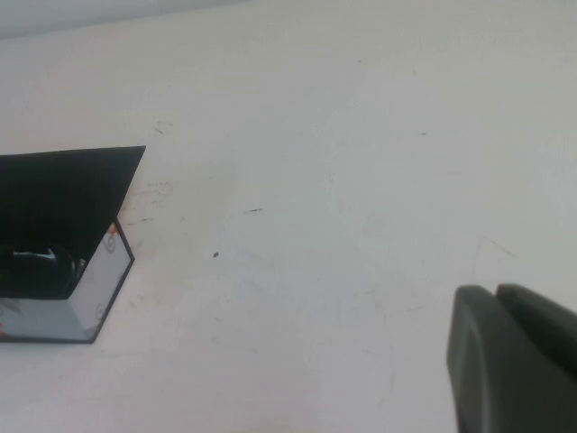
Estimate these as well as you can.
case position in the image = column 102, row 275
